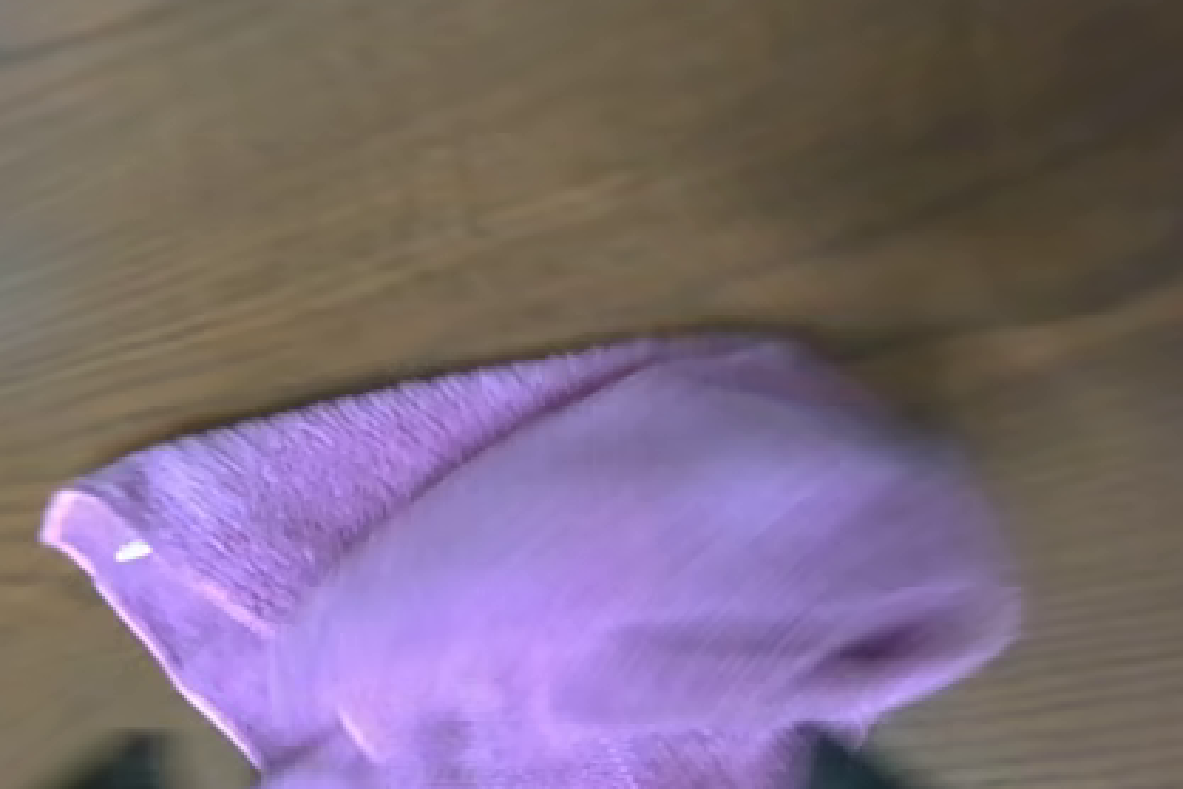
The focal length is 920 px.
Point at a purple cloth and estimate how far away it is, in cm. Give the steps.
Pixel: (517, 588)
Edges: (240, 745), (1003, 567)
Size in pixels = sqrt((1003 - 240)^2 + (745 - 567)^2) = 783 px
Physical size ≈ 22.4 cm
Depth = focal length * physical size / size in pixels = 920 * 22.4 / 783 = 26.3 cm
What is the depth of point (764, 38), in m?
0.25
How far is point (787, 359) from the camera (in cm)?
24.4
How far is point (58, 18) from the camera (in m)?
0.36
